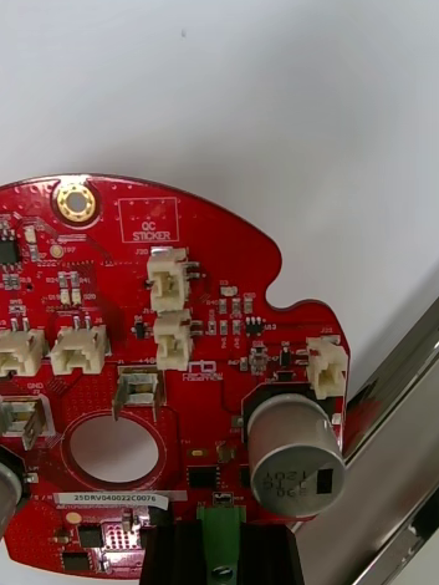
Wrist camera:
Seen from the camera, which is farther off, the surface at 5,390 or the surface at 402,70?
the surface at 402,70
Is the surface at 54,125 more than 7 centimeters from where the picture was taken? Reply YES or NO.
YES
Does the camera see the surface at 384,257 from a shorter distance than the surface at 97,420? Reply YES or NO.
NO
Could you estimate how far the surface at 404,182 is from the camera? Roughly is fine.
13 centimeters
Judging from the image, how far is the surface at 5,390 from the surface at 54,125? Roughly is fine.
6 centimeters
